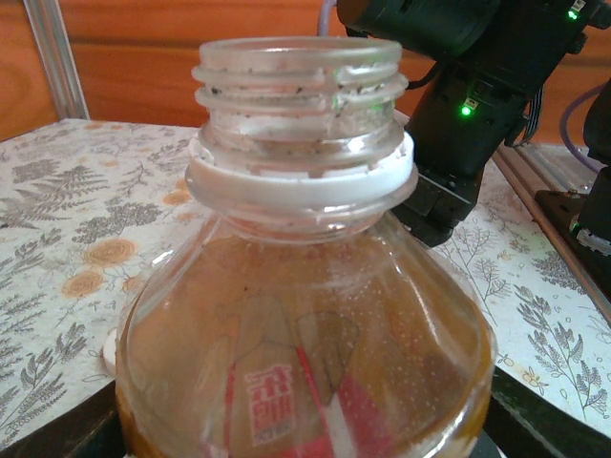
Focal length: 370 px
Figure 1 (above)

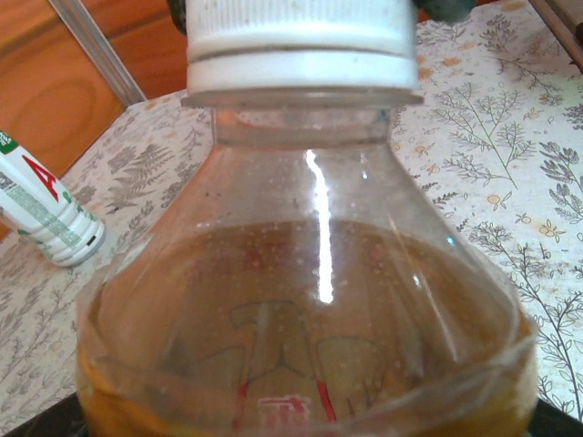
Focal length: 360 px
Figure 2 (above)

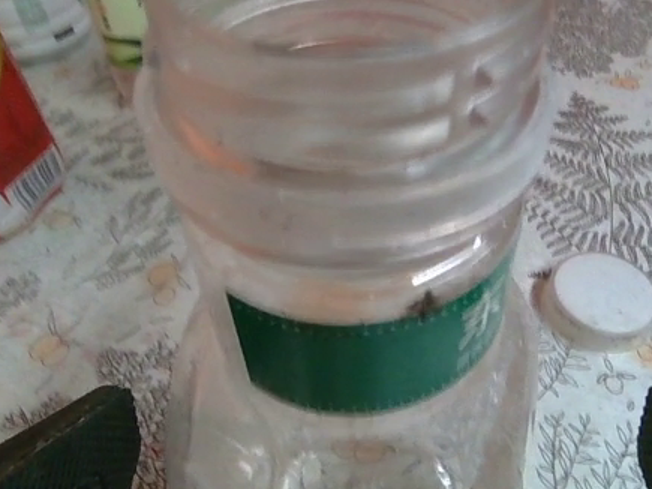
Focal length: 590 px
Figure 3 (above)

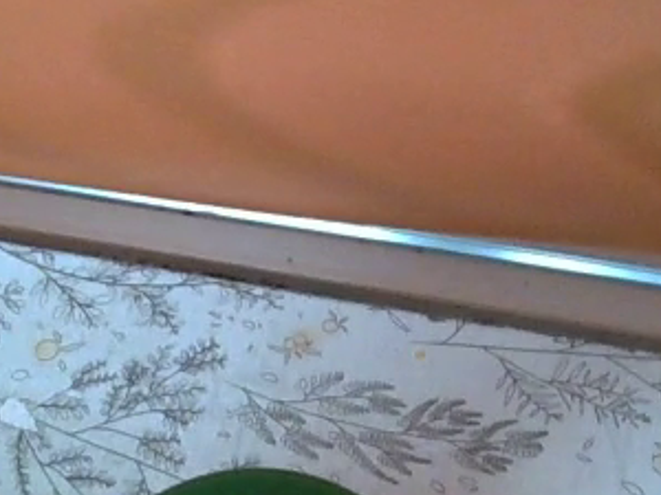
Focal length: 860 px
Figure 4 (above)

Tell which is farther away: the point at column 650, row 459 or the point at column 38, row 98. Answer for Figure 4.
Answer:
The point at column 38, row 98 sits farther back.
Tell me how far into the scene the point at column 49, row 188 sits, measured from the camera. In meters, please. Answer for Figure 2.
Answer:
0.350 meters or so.
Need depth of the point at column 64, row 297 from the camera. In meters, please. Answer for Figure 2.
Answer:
0.355 meters.
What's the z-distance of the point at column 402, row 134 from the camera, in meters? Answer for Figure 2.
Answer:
Its depth is about 0.349 meters.
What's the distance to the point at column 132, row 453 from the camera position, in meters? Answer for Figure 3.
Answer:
Looks like 0.100 meters.
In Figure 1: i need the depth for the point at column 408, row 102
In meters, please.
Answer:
Approximately 0.581 meters.
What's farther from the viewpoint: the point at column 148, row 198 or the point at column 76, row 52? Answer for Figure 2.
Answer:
Farther: the point at column 76, row 52
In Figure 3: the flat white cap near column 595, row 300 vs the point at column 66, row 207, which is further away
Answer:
It's the point at column 66, row 207.
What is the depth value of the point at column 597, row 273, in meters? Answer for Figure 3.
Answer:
Looks like 0.210 meters.
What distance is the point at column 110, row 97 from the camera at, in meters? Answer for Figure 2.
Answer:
Estimated at 0.750 meters.
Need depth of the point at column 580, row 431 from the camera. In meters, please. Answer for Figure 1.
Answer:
The depth is 0.053 meters.
